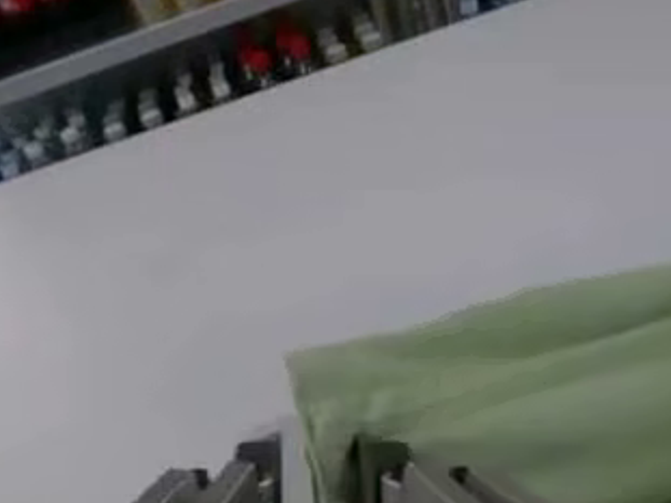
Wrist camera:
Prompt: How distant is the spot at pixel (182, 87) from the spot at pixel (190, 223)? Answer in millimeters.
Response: 954 mm.

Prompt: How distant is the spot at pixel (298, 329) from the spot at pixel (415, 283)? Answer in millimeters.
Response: 60 mm.

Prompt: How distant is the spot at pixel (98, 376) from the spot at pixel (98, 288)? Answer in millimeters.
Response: 84 mm.

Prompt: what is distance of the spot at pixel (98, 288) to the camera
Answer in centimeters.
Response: 41.9 cm.

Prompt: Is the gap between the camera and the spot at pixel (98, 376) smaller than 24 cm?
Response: No.

